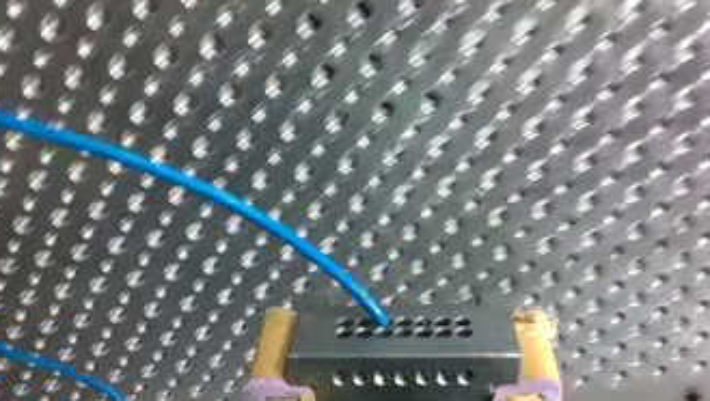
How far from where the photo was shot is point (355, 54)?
25.9 centimetres

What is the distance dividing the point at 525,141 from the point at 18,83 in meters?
0.210

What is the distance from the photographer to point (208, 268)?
1.058ft

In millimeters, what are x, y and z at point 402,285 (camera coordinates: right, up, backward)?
(23, -42, -317)

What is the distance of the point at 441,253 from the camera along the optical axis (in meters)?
0.302

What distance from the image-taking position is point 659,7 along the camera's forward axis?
0.238 metres

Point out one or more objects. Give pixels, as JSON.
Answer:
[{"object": "grey metal connector", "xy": [402, 361]}, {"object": "blue cable", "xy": [206, 192]}]

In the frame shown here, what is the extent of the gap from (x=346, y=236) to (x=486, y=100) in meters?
0.090

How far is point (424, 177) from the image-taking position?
28.4 cm

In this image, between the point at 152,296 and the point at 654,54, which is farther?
the point at 152,296

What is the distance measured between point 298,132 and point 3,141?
0.129 m

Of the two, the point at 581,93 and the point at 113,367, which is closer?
the point at 581,93

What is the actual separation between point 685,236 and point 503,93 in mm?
109

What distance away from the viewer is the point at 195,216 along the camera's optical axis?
30.6cm

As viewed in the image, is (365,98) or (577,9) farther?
(365,98)

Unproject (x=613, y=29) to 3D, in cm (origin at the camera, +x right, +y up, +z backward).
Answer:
(9.8, 6.5, -24.4)

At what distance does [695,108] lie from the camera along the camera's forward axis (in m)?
0.256

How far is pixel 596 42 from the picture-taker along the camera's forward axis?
24.7 cm
